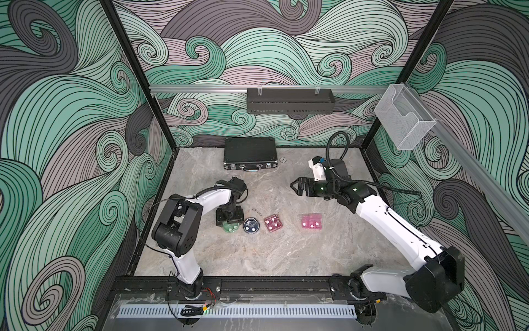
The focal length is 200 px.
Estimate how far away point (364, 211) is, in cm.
52.7
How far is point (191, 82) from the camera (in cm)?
97.0
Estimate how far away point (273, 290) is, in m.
0.759
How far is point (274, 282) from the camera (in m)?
0.775
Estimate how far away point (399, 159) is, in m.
0.976
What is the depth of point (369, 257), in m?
0.827
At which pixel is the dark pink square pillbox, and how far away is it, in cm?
(273, 223), 91.0 cm
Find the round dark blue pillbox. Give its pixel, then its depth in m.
(251, 225), 0.901 m
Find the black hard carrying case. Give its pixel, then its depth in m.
(254, 154), 1.131 m
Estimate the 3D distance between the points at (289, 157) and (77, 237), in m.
0.966
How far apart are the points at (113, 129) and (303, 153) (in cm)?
94.5
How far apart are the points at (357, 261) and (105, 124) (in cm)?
111.2
